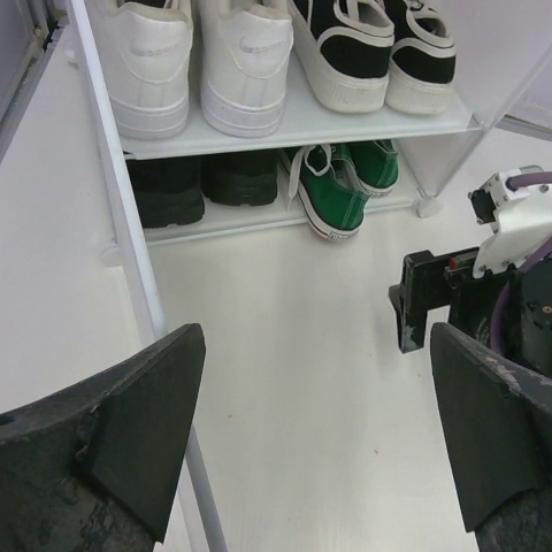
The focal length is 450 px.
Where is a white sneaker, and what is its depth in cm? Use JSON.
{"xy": [248, 33], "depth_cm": 32.6}
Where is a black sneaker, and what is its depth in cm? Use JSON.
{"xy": [343, 37], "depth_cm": 41.4}
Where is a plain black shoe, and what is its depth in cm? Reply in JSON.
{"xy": [240, 177], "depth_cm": 49.3}
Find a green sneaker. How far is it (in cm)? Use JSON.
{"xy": [332, 204], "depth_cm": 51.7}
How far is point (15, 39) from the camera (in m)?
0.580
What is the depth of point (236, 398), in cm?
45.0
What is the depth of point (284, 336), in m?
0.494
